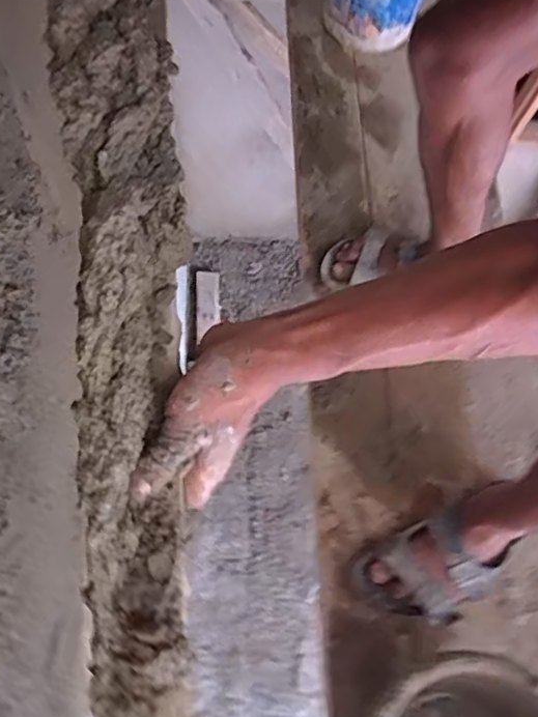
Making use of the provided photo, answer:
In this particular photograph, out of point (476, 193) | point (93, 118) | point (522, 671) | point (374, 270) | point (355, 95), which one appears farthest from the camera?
point (355, 95)

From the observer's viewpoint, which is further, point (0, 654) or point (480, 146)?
point (480, 146)

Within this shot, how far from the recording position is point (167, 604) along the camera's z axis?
0.37 m

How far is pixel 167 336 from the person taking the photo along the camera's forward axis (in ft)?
1.25

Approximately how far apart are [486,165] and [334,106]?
19.49 inches

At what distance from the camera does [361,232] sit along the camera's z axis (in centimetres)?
101.9

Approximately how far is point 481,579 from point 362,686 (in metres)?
0.20

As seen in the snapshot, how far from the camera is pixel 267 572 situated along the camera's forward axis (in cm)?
269.7

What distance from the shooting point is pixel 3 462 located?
0.47 metres

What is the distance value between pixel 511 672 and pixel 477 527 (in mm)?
174

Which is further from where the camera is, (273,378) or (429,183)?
(429,183)

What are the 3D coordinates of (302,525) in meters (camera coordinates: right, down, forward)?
(0.147, 0.745, 2.764)

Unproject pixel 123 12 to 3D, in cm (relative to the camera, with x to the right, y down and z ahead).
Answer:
(-9.0, -21.3, 36.4)

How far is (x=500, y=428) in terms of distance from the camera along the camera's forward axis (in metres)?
0.92

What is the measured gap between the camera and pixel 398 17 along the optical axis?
3.580 ft

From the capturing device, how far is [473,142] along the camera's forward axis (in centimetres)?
68.1

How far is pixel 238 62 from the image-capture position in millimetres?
1392

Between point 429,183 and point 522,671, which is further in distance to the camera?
point 429,183

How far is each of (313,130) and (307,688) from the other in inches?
89.37

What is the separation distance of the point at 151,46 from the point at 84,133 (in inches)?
2.89

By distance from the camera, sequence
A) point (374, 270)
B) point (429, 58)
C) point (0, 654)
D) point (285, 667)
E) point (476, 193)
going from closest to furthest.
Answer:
1. point (0, 654)
2. point (429, 58)
3. point (476, 193)
4. point (374, 270)
5. point (285, 667)

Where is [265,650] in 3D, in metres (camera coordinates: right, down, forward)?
(-0.014, 1.219, 2.618)

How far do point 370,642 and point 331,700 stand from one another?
0.277 feet
